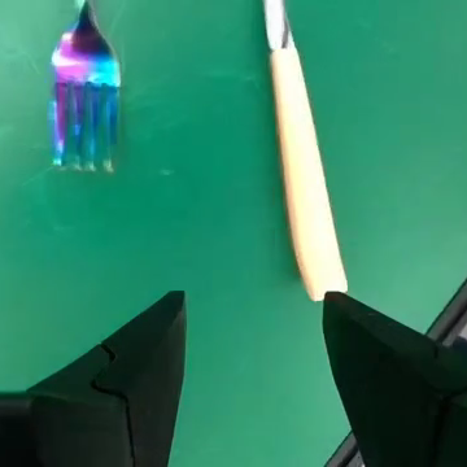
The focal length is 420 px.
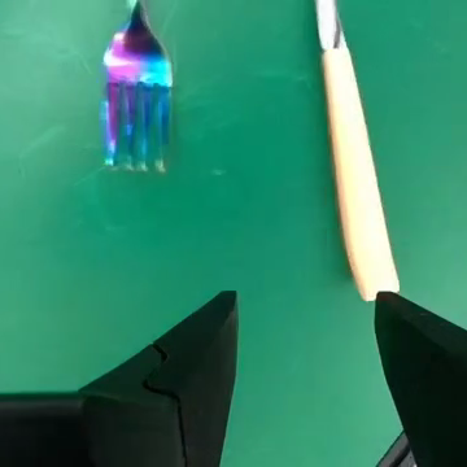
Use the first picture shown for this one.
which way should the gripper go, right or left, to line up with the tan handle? Right.
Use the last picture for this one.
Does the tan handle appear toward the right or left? Right.
